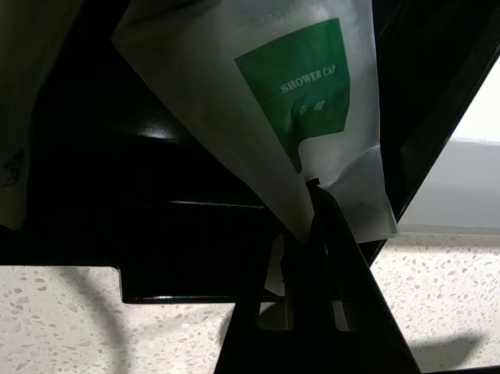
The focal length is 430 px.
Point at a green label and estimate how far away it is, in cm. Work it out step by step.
Position in the image: (294, 70)
Opposite edges: (283, 35), (337, 132)
Apparent size = √((337 - 283)² + (132 - 35)²) = 111 px
Physical size ≈ 3.0 cm
Distance from the camera = focal length × physical size / apparent size = 430 × 3.0 / 111 = 11.6 cm
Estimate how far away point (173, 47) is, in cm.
9.9
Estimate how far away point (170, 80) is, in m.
0.10
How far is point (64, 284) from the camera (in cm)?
18.5
